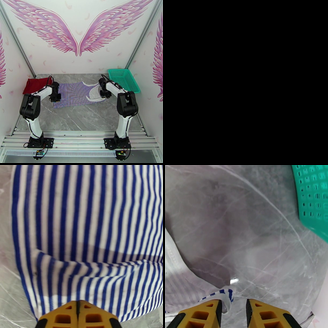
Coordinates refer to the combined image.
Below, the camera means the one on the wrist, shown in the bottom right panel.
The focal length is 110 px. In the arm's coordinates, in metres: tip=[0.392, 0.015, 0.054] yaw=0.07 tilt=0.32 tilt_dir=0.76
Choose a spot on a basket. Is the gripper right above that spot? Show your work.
Basket: pixel (319, 200)
Spot straight below the gripper: (226, 277)
Gap right in the picture ≈ 0.088 m
Gap up in the picture ≈ 0.096 m
Picture right, in the arm's axes = (cos(yaw), sin(yaw)) = (cos(0.07), sin(0.07)) = (0.998, 0.070)
Picture up, in the arm's axes = (-sin(yaw), cos(yaw)) = (-0.070, 0.998)
Move = gap right · picture right + gap up · picture up = 0.088 · (0.998, 0.070) + 0.096 · (-0.070, 0.998) = (0.081, 0.102) m
New position = tip + move = (0.392, 0.015) + (0.081, 0.102) = (0.473, 0.117) m
Distance to move = √(0.081² + 0.102²) = 0.130 m
Lined up (within 0.02 m)? 0.130 ≥ 0.02, so no
